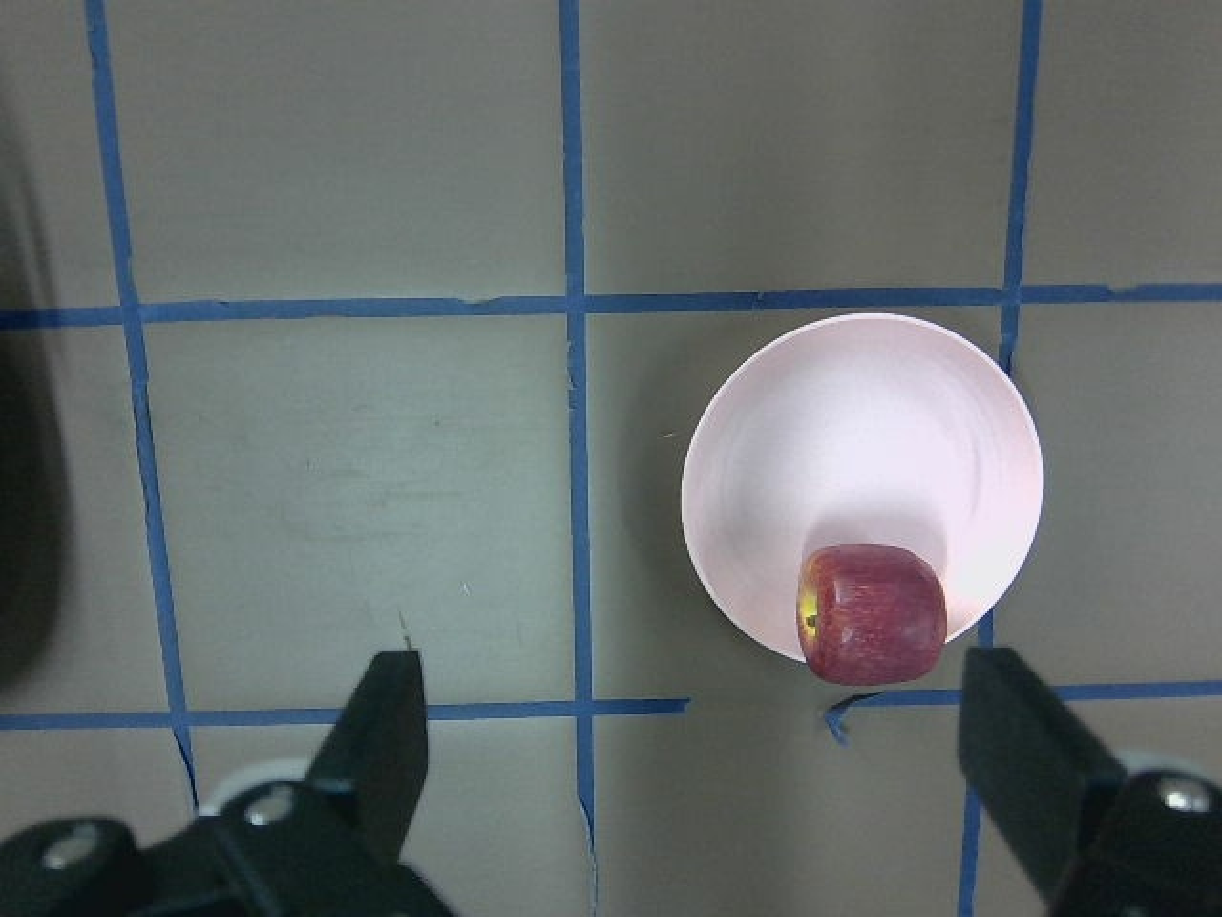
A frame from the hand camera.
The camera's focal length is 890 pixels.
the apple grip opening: 7.4 cm.
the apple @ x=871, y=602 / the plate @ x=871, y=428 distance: 10.2 cm.
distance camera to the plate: 49.1 cm.
